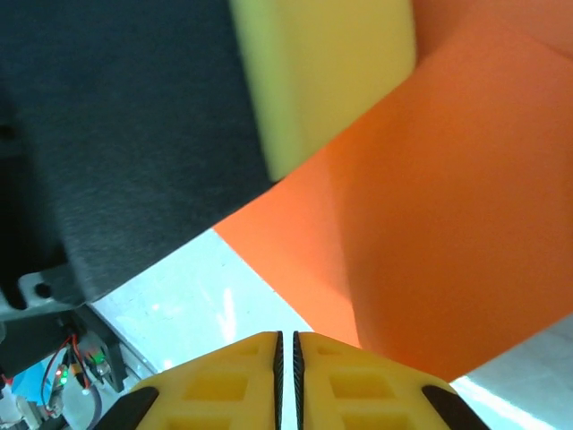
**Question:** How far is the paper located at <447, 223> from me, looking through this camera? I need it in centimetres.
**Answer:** Somewhere near 7.7 centimetres.

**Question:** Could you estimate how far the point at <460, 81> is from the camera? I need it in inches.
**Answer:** Close to 2.6 inches.

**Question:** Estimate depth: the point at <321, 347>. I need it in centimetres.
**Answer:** 7.8 centimetres from the camera.

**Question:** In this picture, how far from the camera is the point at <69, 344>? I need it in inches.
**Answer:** Somewhere near 12.9 inches.

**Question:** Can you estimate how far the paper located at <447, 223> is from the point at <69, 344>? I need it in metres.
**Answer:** roughly 0.366 metres

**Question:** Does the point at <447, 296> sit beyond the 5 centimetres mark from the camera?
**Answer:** yes

